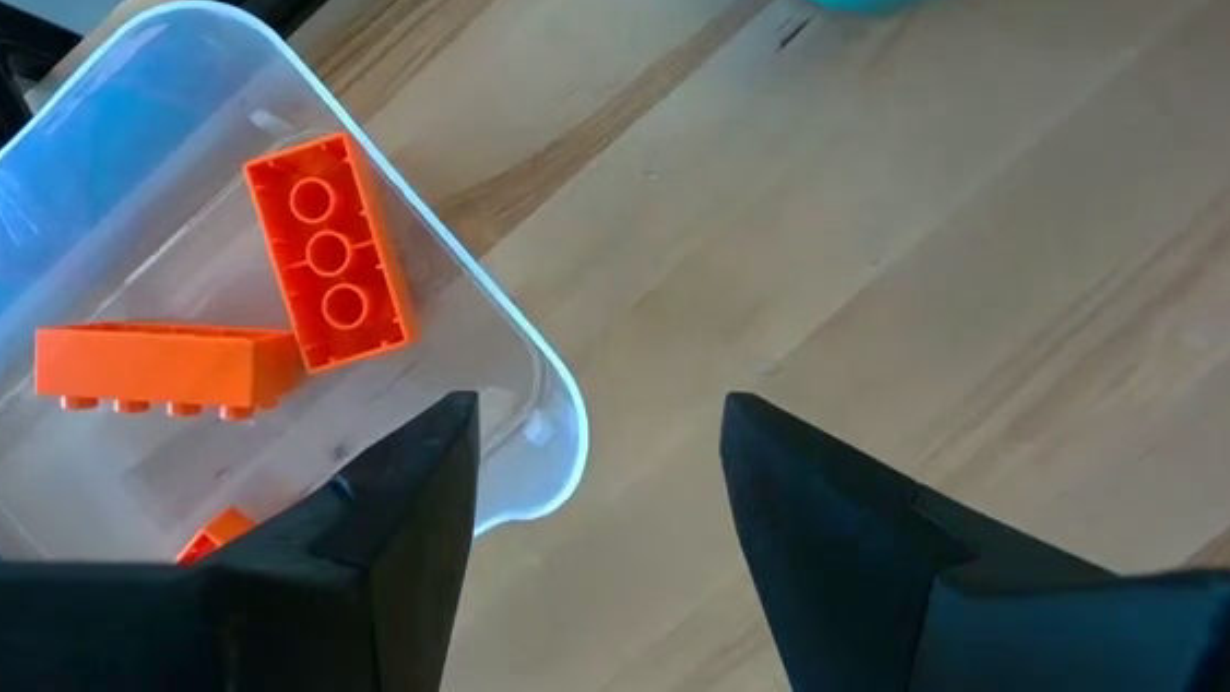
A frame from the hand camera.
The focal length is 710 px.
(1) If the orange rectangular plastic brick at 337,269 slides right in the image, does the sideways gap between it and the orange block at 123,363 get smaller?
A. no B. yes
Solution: A
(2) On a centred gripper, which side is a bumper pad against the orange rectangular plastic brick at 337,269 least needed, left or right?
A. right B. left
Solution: A
